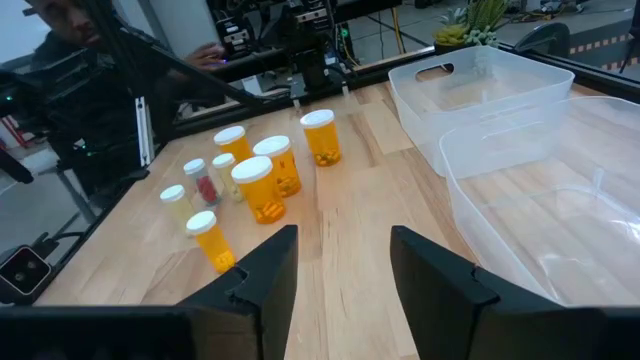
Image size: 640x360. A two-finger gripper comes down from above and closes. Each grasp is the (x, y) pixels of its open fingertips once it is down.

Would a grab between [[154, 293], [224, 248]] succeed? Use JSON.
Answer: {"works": false, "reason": "finger_hits_object"}

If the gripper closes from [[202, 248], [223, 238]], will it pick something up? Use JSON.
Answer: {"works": false, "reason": "too_narrow"}

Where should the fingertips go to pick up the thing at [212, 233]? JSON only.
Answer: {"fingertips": [[189, 257], [235, 230]]}

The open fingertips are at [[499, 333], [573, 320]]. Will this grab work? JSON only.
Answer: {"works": false, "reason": "off_balance"}

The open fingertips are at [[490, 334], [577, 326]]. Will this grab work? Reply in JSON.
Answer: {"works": false, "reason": "off_balance"}

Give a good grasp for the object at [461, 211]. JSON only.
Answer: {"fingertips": [[451, 245], [505, 233]]}

